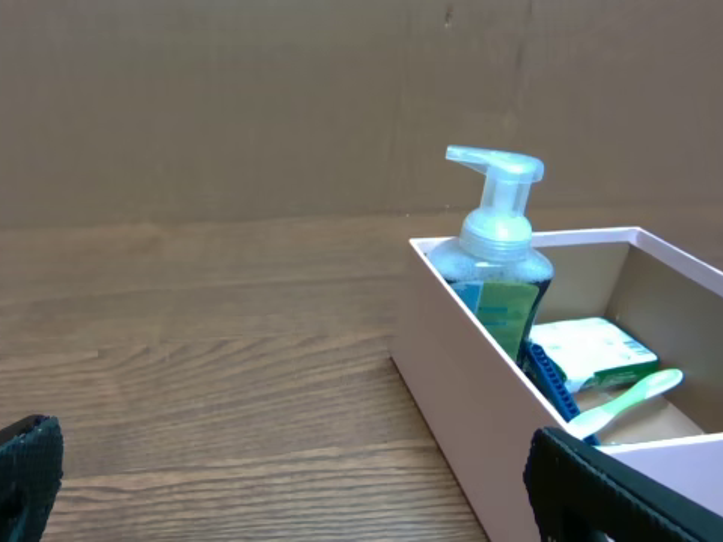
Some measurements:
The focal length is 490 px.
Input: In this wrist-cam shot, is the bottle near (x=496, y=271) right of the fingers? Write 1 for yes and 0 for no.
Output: 1
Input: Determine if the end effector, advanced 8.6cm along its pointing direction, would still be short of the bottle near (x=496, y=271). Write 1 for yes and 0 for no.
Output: 1
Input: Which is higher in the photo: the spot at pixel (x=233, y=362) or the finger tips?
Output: the spot at pixel (x=233, y=362)
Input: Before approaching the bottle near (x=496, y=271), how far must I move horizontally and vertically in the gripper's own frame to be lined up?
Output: 12.8cm to the right and 6.2cm down
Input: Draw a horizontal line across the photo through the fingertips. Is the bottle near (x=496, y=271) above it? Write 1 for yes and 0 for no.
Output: 1
